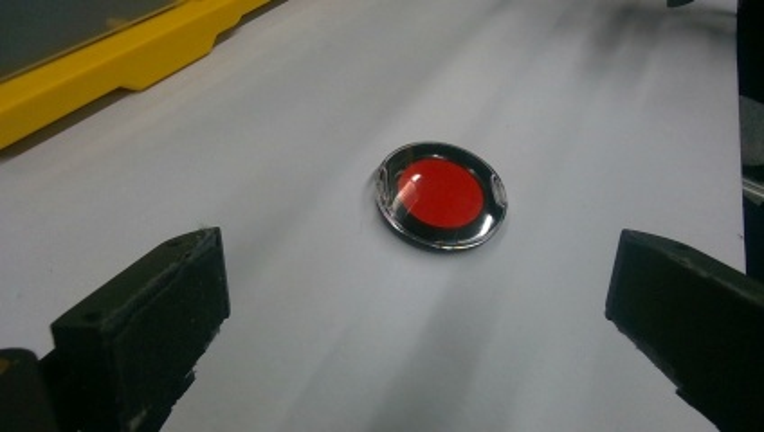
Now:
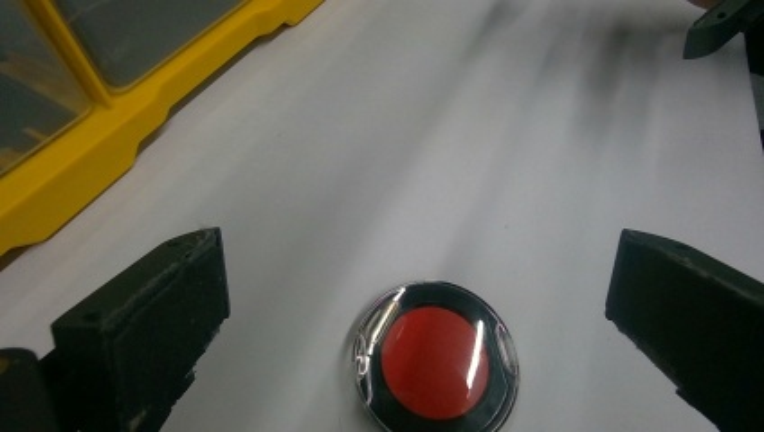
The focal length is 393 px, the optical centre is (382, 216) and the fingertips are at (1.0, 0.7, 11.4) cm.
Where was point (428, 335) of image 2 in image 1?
[437, 176]
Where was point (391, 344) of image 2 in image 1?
[408, 179]
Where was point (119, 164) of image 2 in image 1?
[200, 48]
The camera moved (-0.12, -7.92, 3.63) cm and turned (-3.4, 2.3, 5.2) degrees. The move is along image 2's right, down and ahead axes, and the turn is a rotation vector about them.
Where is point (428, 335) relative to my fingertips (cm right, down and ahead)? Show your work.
Same point in image 1: (437, 176)
Lens distortion: small
Corrected for the turn = (437, 176) rotated by (3.4, -2.3, -5.2) degrees = (416, 148)
Parallax in y = 148 - 335 = -187 px
Pixels from centre = 148 - 216 = -68 px
Depth = (focal length * move down - pixels from centre * move ahead) / parallax = (393 * (-7.92) - (-68) * 3.63) / (-187) = (-3112.56 - (-246.84)) / (-187) = -2865.72 / (-187) = 15.3 cm
Right of the camera = (x - centre x) * depth / focal length = (428 - 382) * 15.3 / 393 = 1.8 cm
Down from the camera = (y - centre y) * depth / focal length = (335 - 216) * 15.3 / 393 = 4.6 cm
Offset = (right, down, depth) - fingertips = (1.8, 4.6, 15.3) - (1.0, 0.7, 11.4) = (0.8, 3.9, 3.9) cm
Between the fingers? no
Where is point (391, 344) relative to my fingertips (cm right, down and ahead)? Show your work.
Same point in image 1: (408, 179)
Lens distortion: small
Corrected for the turn = (408, 179) rotated by (3.4, -2.3, -5.2) degrees = (388, 154)
Parallax in y = 154 - 344 = -190 px
Pixels from centre = 154 - 216 = -62 px
Depth = (focal length * move down - pixels from centre * move ahead) / parallax = (393 * (-7.92) - (-62) * 3.63) / (-190) = (-3112.56 - (-225.06)) / (-190) = -2887.5 / (-190) = 15.2 cm
Right of the camera = (x - centre x) * depth / focal length = (391 - 382) * 15.2 / 393 = 0.3 cm
Down from the camera = (y - centre y) * depth / focal length = (344 - 216) * 15.2 / 393 = 5.0 cm
Offset = (right, down, depth) - fingertips = (0.3, 5.0, 15.2) - (1.0, 0.7, 11.4) = (-0.7, 4.3, 3.8) cm
Between the fingers? no
